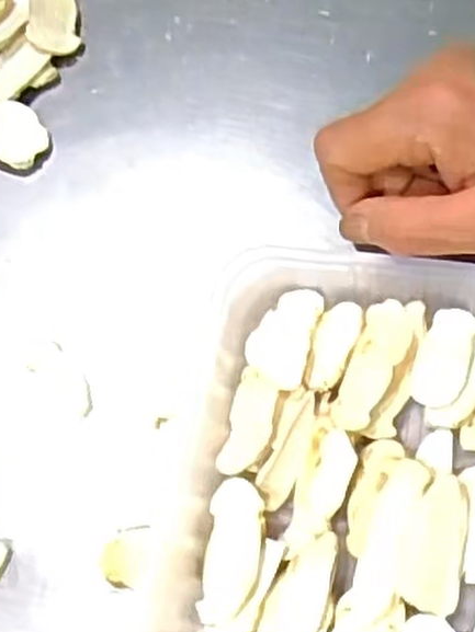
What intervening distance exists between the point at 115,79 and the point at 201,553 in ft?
0.697

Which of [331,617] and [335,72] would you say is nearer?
[331,617]

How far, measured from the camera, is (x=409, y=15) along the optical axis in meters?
0.367

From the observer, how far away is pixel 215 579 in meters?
0.283

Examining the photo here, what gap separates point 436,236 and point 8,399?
168mm

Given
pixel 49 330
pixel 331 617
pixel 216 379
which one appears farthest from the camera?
pixel 49 330

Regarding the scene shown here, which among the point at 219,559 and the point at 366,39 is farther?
the point at 366,39

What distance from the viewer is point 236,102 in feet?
1.187

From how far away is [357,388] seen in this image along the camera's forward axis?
289 mm

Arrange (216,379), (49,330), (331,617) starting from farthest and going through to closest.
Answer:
(49,330), (216,379), (331,617)

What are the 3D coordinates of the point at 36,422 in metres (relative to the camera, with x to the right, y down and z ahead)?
(-0.071, 0.038, 0.326)

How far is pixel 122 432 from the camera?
315 millimetres

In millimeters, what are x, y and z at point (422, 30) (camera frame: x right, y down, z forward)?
(82, -128, 364)

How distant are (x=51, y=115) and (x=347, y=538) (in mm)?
220

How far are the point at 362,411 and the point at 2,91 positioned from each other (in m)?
0.216

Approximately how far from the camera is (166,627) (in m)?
0.278

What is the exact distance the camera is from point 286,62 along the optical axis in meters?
0.367

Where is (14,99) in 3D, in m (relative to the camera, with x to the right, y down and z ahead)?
(-0.095, -0.095, 0.381)

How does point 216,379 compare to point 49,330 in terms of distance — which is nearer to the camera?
point 216,379

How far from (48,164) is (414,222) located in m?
0.164

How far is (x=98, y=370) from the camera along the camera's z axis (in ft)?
1.074

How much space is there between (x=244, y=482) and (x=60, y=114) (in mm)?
186

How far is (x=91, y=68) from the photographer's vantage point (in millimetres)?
387
